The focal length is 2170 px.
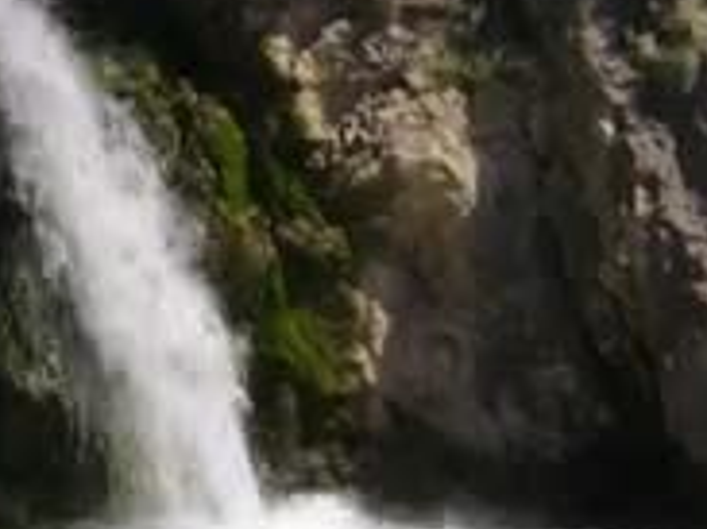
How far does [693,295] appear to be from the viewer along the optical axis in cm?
1153

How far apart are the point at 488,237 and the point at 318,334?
1082 millimetres

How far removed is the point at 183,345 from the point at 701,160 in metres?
2.96

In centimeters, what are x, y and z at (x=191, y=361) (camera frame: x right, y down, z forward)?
(-90, 53, 1194)

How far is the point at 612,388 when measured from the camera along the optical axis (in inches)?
477

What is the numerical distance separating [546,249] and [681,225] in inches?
32.4

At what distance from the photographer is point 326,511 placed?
1186 centimetres

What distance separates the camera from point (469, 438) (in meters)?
12.0

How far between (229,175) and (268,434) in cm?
147

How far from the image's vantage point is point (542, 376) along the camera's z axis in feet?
39.6

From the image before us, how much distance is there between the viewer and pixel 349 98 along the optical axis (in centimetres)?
1205

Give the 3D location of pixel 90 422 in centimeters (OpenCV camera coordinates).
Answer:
(-142, 86, 1166)

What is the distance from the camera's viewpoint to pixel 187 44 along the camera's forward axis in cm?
1250

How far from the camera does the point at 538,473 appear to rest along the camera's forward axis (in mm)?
12101

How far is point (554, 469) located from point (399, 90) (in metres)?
2.26

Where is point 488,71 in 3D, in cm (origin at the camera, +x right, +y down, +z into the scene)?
(74, -106, 1200)

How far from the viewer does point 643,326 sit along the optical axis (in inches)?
463

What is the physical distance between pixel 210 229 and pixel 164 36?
124 centimetres
